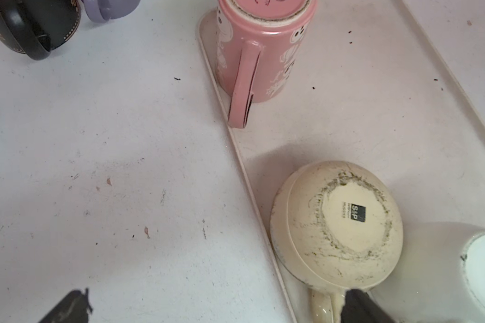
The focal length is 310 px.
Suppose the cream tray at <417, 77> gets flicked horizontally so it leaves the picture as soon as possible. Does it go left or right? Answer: right
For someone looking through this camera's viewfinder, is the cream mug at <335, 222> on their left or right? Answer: right
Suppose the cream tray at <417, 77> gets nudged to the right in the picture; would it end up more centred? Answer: no
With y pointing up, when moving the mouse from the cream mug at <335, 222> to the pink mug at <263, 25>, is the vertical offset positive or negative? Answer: positive
